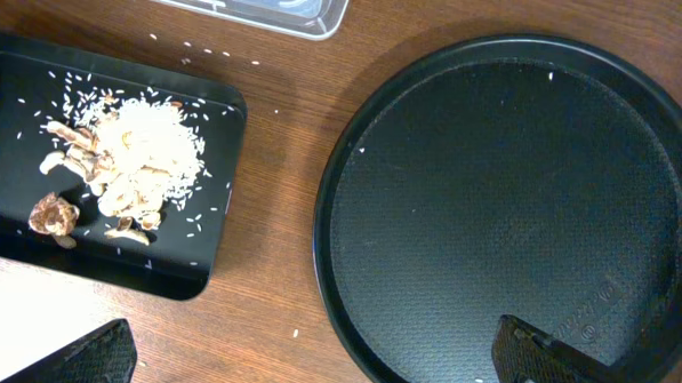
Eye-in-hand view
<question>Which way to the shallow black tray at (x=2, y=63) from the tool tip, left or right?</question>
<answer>left</answer>
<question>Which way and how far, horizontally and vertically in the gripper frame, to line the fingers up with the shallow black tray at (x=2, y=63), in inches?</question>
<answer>left 11.7 in, up 1.6 in</answer>
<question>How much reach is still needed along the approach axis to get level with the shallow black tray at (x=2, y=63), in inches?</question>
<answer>11.8 in</answer>
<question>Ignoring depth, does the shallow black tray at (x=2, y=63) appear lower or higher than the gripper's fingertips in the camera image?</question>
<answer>higher</answer>
